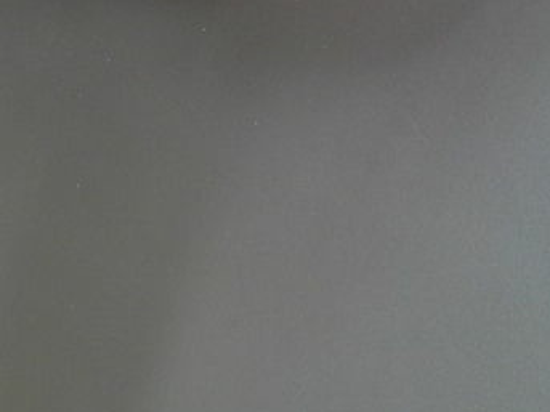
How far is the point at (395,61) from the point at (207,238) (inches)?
I get 5 in.
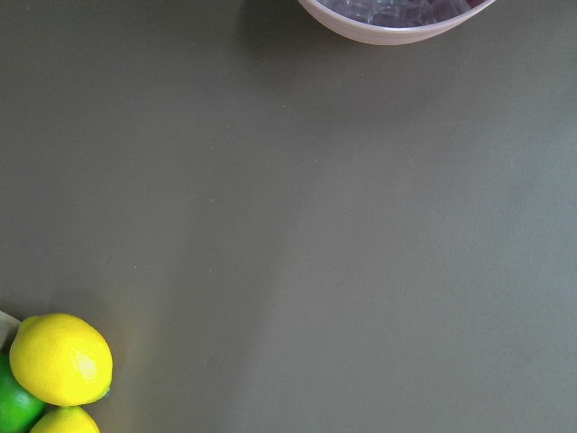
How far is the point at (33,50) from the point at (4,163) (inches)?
I get 4 in.
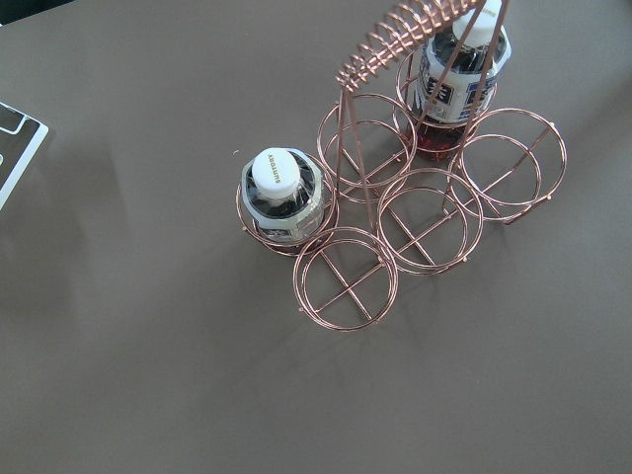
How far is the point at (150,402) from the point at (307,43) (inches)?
I get 17 in.
